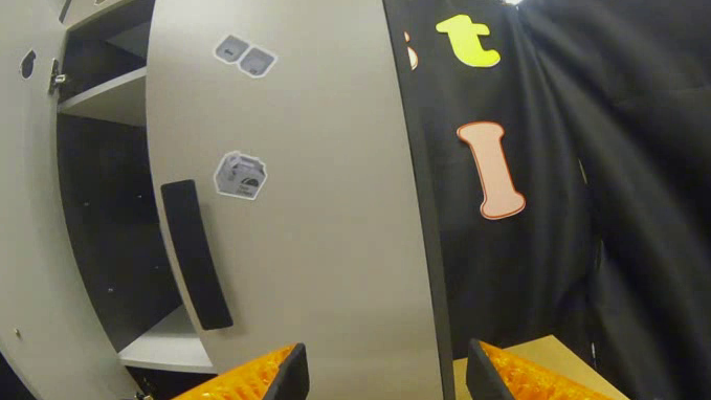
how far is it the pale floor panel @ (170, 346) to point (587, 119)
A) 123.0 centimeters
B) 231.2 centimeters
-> A
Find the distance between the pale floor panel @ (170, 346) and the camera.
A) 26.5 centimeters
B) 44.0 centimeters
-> B
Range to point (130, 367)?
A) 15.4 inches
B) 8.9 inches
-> A
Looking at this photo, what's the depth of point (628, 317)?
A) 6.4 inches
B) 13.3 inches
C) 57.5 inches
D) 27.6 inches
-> D
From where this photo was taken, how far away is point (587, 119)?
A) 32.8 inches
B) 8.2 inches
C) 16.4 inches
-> A
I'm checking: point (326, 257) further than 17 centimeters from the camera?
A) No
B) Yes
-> B
